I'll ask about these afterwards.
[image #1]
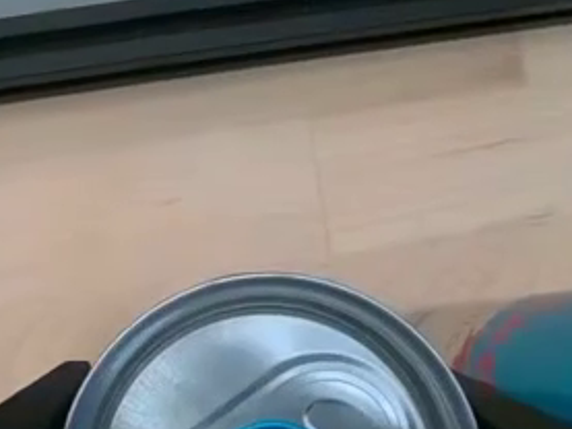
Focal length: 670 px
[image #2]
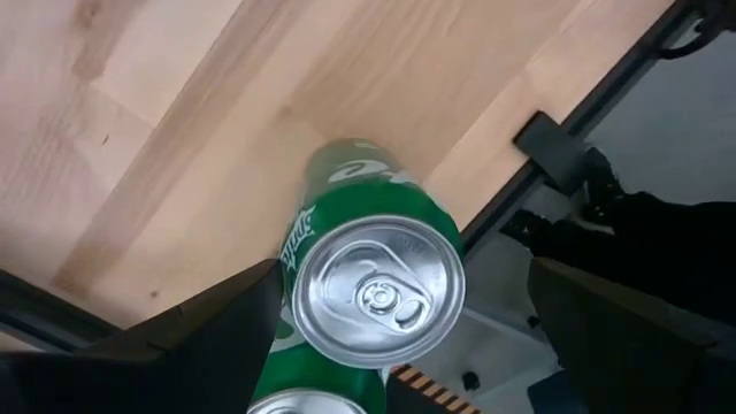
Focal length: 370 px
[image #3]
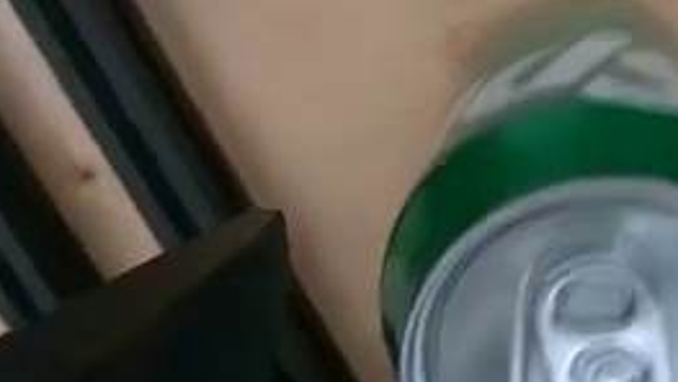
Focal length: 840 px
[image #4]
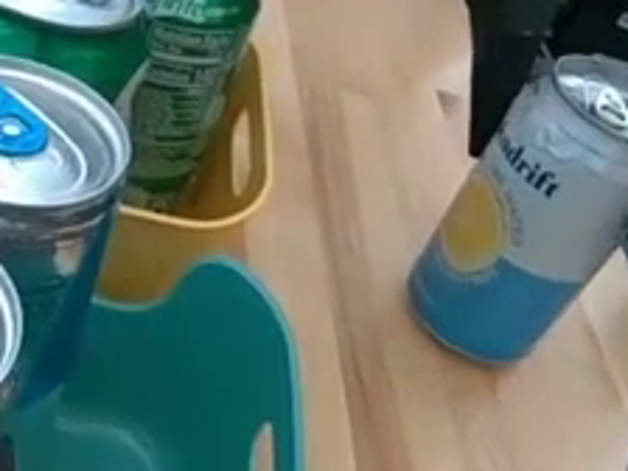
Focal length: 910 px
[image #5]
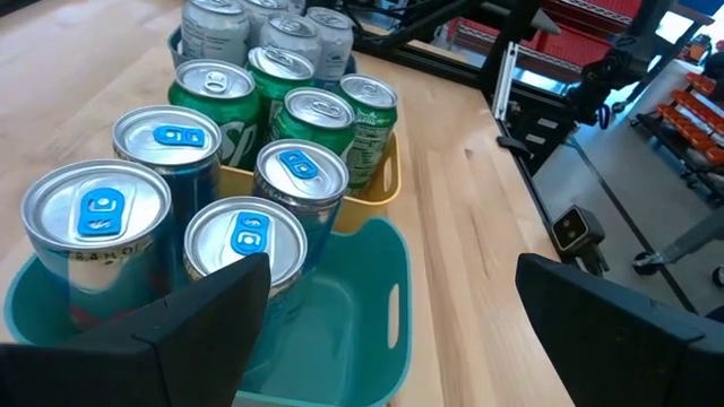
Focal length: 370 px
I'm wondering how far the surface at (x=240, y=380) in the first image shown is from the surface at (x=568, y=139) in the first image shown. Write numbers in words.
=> Nineteen centimetres.
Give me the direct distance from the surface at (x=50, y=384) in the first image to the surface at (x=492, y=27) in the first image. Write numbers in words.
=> Twenty centimetres.
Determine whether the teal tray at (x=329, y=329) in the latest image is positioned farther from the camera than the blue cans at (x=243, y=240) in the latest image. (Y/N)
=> Y.
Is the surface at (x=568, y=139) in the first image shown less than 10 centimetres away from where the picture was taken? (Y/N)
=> N.
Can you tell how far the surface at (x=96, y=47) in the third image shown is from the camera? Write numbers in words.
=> Twenty-three centimetres.
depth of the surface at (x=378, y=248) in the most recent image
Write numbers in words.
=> Twenty-nine centimetres.
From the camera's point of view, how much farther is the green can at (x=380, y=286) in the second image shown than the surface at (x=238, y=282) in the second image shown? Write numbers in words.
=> Three centimetres.
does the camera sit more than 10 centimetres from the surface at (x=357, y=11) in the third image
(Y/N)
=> Y.
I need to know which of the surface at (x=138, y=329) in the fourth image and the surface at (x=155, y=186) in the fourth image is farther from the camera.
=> The surface at (x=155, y=186) in the fourth image.
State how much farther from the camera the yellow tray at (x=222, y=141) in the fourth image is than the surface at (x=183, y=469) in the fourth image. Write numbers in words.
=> Nine centimetres.
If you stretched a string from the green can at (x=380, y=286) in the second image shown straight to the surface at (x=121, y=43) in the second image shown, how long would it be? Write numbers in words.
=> Nineteen centimetres.
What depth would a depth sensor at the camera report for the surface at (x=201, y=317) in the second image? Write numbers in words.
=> Seven centimetres.
